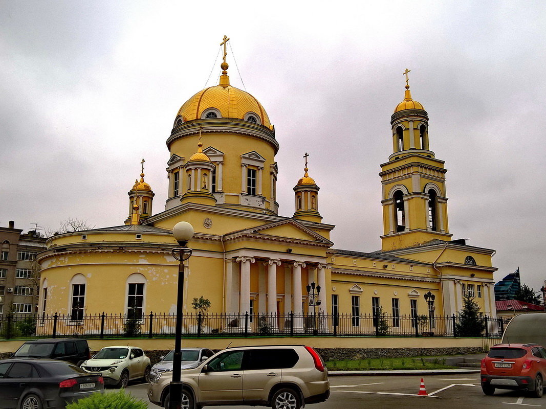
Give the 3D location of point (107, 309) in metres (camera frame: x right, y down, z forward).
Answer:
(-9.30, 5.87, 31.40)

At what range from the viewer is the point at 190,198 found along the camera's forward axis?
121 feet

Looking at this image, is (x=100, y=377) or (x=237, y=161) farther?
(x=237, y=161)

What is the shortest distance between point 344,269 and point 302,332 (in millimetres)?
10602

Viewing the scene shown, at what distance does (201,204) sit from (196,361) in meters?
18.7

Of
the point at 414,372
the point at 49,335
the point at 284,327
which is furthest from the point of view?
the point at 284,327

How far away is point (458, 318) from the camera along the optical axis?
35.3 metres

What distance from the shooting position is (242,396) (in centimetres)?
1253

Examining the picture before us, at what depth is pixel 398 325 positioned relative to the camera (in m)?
46.0

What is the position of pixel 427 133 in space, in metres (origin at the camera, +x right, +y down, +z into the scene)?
(14.80, -6.81, 53.63)

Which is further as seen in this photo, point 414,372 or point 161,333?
point 161,333

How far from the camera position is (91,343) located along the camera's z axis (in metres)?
24.8

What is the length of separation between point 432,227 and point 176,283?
2919 cm

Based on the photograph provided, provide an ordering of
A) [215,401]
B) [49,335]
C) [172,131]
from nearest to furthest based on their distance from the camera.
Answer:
1. [215,401]
2. [49,335]
3. [172,131]

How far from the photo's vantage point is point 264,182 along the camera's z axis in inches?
1678

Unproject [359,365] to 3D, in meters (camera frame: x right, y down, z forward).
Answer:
(4.15, 7.68, 26.66)

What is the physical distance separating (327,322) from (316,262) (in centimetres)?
431

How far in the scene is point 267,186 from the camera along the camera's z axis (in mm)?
42878

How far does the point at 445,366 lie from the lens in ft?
89.0

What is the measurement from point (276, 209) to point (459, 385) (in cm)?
2645

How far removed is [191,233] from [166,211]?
83.9ft

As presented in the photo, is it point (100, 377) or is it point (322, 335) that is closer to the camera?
point (100, 377)

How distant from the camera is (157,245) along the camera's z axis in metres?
32.6
